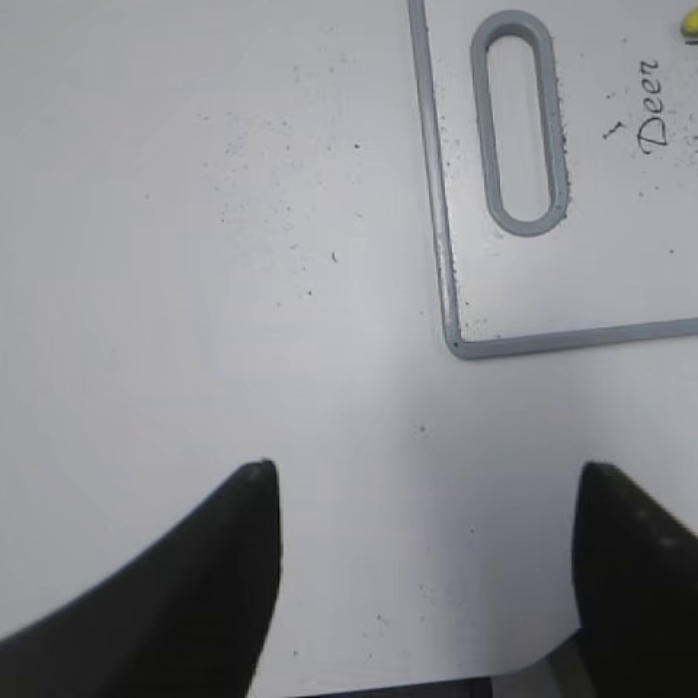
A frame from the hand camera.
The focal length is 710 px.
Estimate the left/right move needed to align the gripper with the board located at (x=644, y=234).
right by 10.9 centimeters
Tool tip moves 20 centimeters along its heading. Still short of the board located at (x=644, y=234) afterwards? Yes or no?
yes
